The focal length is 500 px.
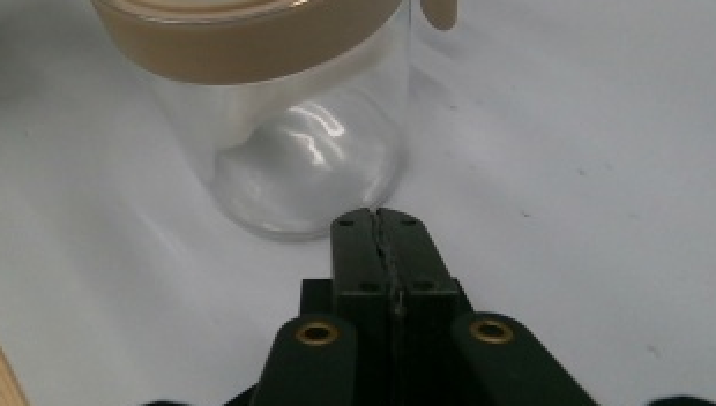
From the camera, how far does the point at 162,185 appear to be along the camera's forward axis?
0.188 metres

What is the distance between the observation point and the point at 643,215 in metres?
0.172

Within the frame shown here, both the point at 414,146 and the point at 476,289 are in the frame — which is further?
the point at 414,146

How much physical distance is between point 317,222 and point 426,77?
80mm

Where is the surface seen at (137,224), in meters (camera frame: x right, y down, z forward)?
(-0.081, 0.008, 0.180)

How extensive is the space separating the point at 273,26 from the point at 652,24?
189 millimetres

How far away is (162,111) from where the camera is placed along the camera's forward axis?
0.671 feet

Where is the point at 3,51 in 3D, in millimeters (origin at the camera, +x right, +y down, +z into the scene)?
(-172, -74, 234)

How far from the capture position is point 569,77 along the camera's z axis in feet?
0.675

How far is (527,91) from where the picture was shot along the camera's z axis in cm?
20.3

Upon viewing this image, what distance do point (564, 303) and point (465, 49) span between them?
4.51 inches

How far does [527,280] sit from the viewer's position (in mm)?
162

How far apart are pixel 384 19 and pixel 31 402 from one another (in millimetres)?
152

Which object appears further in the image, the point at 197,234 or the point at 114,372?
the point at 197,234

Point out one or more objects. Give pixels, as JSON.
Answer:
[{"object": "jar wall", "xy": [303, 146]}]

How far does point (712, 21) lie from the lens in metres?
0.217

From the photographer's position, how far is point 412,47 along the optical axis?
22.0cm

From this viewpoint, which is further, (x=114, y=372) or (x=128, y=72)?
(x=128, y=72)
